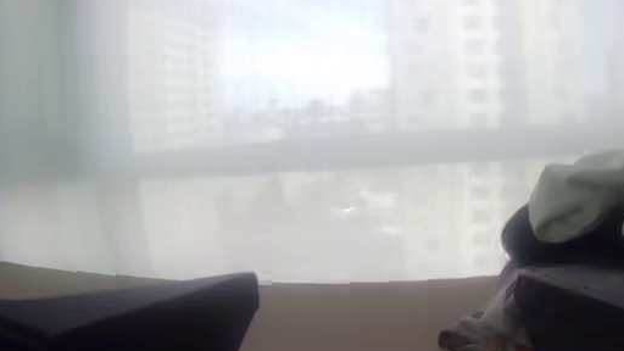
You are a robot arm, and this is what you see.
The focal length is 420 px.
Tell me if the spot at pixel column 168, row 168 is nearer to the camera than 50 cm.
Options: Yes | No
No
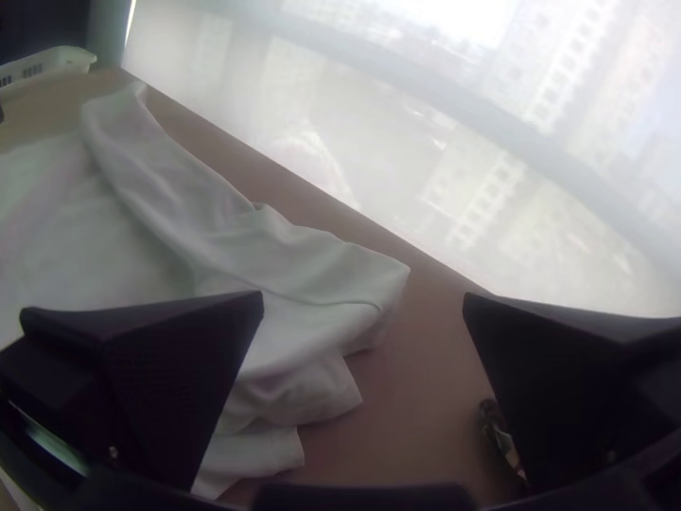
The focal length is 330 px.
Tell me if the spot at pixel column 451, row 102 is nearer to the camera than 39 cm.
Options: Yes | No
No
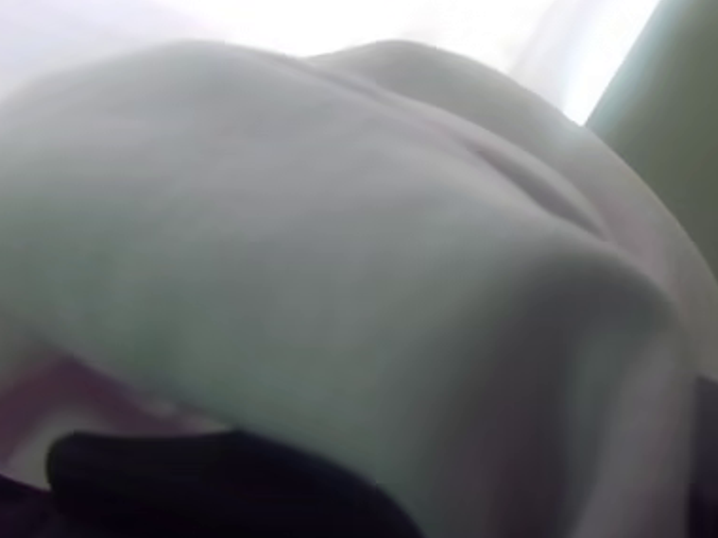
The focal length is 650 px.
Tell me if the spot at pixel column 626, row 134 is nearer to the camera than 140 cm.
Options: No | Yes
Yes
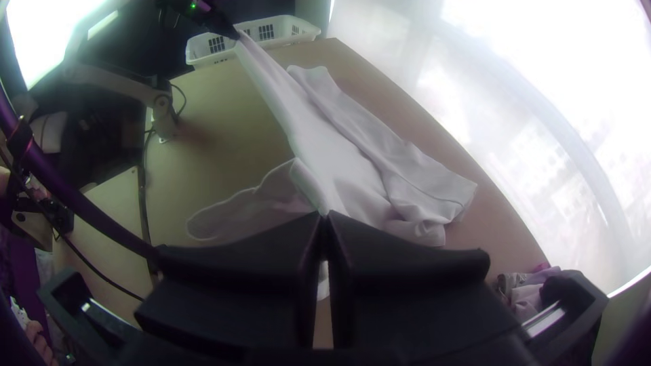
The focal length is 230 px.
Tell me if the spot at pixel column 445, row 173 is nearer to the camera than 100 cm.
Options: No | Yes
Yes
